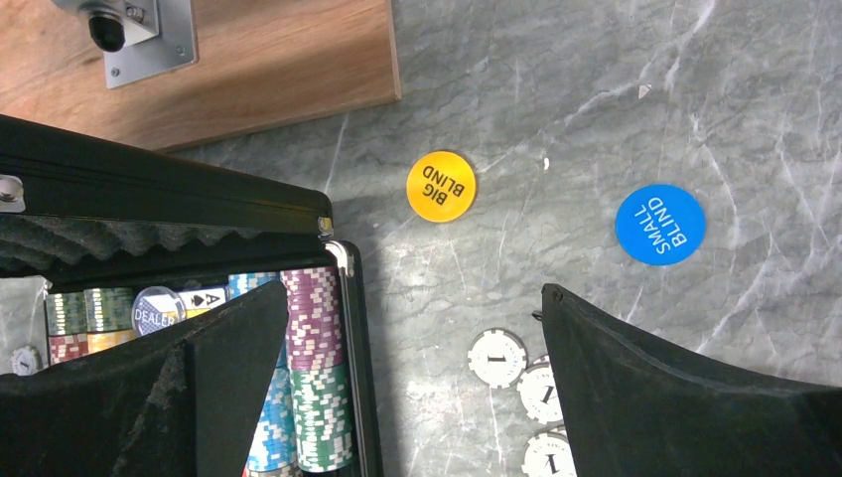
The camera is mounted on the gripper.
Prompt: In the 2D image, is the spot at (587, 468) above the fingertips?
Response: no

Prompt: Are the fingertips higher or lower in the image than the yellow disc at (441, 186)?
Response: lower

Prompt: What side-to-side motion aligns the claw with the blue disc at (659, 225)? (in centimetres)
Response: right 14.8 centimetres

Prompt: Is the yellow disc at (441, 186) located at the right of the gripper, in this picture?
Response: yes

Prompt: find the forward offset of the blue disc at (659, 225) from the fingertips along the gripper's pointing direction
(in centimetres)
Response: 9.5 centimetres

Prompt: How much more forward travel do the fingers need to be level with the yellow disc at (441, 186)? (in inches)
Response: 5.6 inches

